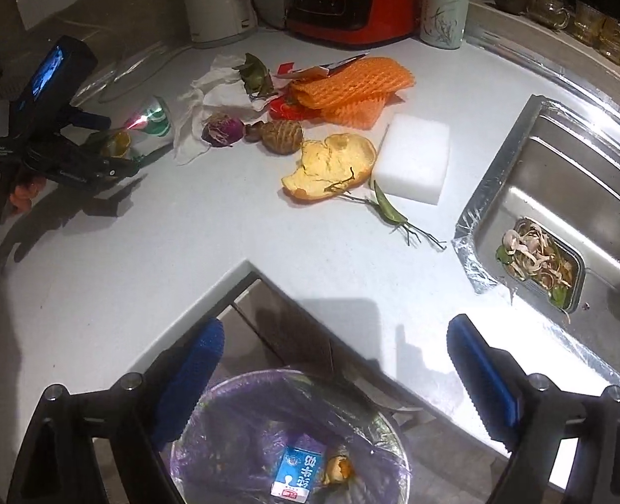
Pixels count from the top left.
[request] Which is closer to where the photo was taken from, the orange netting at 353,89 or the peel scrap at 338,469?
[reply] Should be the orange netting.
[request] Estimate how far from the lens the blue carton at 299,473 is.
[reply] That's 433 mm.
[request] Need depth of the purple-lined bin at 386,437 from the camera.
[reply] Roughly 278 mm from the viewpoint.
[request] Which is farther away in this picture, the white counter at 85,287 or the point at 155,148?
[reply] I think the point at 155,148.
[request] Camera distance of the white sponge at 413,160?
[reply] Around 243 mm.
